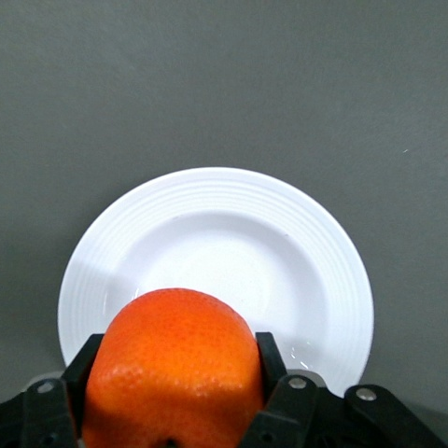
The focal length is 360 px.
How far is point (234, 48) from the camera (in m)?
0.263
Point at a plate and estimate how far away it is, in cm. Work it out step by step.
Location: (236, 235)
Edges: (71, 257), (370, 291)
Size in the image = sqrt((370 - 71)^2 + (291 - 257)^2) = 301 px
Physical size ≈ 20.7 cm
Depth = focal length * physical size / size in the image = 360 * 20.7 / 301 = 24.8 cm
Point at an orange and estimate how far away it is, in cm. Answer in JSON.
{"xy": [175, 380], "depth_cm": 11.0}
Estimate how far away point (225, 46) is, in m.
0.262
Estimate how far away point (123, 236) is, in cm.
24.9
